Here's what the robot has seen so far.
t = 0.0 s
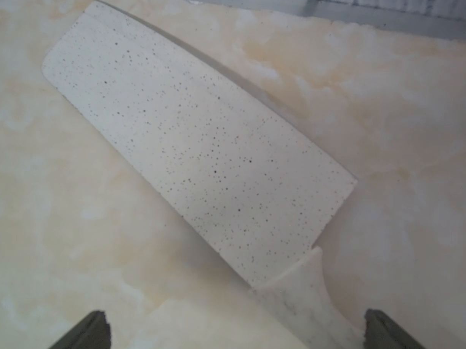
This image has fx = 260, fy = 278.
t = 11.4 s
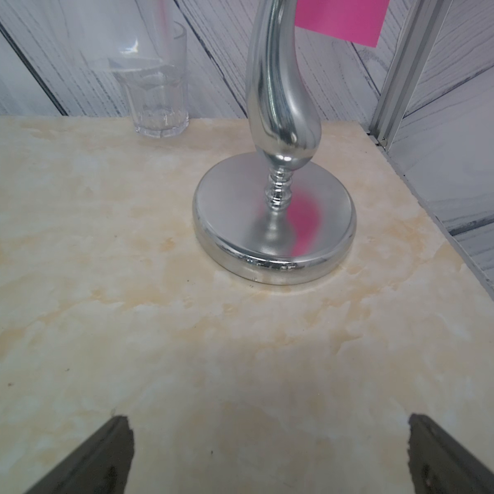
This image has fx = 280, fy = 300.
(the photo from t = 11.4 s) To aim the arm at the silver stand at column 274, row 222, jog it 0.002 metres to the left and 0.010 metres up.
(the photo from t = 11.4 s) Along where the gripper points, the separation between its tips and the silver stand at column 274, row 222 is 0.145 metres.
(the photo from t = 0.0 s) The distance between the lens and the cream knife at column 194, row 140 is 0.140 metres.
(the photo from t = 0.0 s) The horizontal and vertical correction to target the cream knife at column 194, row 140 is 0.026 metres to the left and 0.035 metres up.
